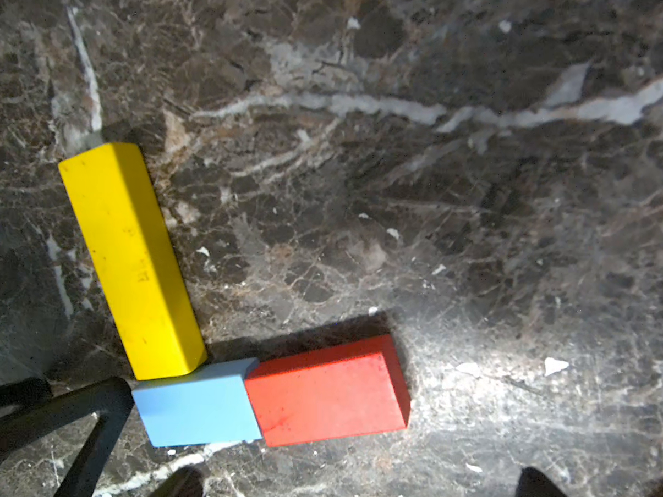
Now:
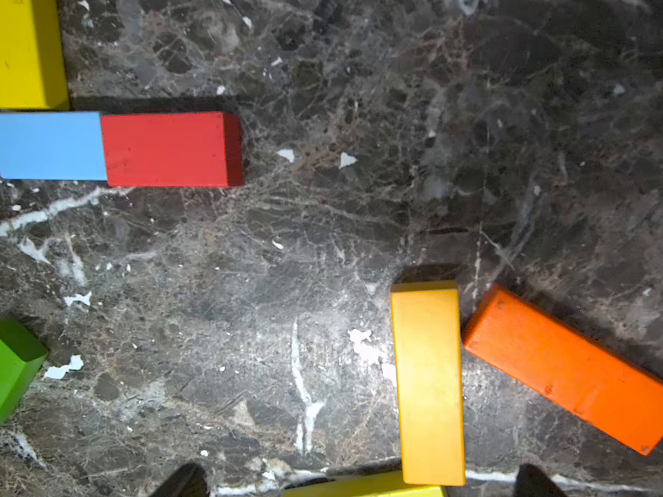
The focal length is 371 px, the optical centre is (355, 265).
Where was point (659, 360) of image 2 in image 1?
out of view
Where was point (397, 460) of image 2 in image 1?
out of view
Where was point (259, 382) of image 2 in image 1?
out of view
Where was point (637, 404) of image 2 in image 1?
out of view
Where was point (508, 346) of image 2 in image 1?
out of view
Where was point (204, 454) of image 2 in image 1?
out of view
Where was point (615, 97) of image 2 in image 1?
out of view
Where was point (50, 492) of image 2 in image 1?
out of view
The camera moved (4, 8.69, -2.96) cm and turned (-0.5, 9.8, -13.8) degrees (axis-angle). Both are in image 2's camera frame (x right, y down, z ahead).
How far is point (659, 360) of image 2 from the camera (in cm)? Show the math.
Match in image 1: out of view, so can't triangulate
Depth ≈ 16.1 cm
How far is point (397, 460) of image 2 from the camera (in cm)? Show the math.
Match in image 1: out of view, so can't triangulate
Depth ≈ 19.2 cm
